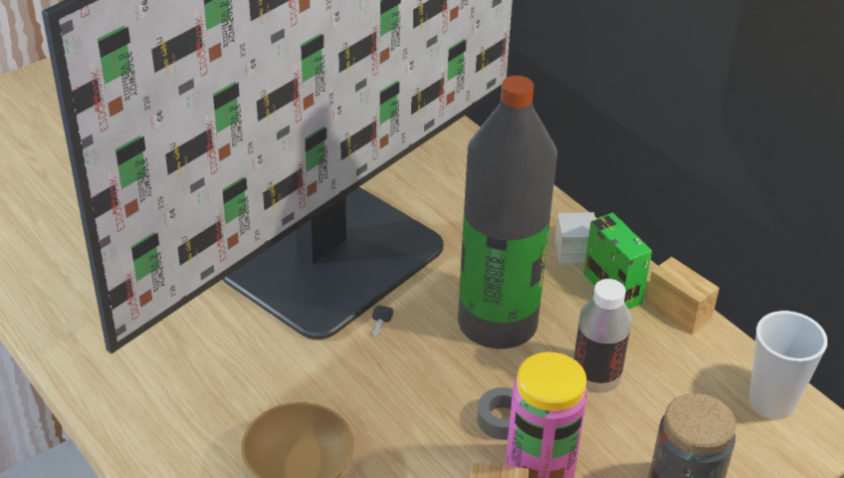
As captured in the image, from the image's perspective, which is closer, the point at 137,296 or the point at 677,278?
the point at 137,296

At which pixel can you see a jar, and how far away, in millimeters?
[694,439], 1210 millimeters

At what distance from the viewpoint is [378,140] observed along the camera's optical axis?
1481 millimetres

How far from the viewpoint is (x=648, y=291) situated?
1476 millimetres

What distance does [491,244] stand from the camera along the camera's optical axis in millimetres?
1338

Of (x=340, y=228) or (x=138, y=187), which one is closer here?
(x=138, y=187)

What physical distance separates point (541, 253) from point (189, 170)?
36.6 centimetres

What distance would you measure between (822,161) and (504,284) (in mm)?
553

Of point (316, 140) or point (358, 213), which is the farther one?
point (358, 213)

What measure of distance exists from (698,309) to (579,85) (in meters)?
0.69

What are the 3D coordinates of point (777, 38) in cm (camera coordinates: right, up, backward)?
(44.4, 25.0, -167.5)

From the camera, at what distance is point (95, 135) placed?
1.14 metres

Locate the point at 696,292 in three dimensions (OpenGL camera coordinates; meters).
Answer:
(0.293, -0.057, -1.433)

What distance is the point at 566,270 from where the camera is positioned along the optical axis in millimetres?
1527

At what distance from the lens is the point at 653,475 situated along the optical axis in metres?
1.27

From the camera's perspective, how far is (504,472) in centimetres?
124.1

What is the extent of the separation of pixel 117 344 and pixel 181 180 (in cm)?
17.5

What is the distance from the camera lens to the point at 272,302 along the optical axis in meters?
1.46

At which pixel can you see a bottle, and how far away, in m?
(506,221), 1.314 m
